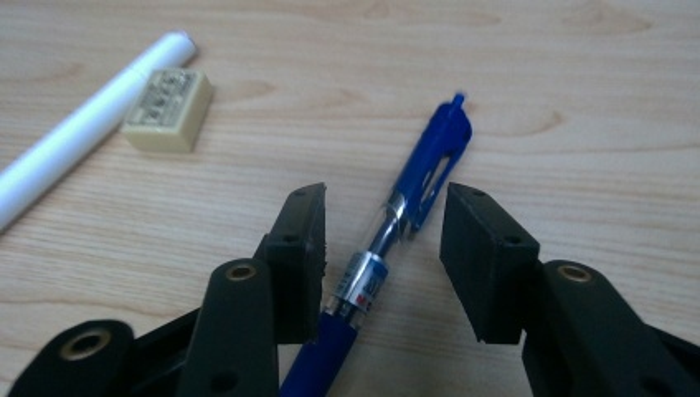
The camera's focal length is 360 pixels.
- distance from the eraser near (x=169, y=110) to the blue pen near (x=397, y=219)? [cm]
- Around 9 cm, point to point.
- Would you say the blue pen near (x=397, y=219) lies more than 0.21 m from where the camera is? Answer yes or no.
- no
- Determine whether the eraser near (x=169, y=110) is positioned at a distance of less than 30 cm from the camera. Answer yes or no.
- yes
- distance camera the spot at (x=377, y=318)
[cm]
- The spot at (x=377, y=318) sits about 11 cm away.
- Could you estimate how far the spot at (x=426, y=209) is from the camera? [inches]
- Somewhere near 5 in.
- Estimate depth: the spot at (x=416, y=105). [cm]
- Its depth is about 14 cm.
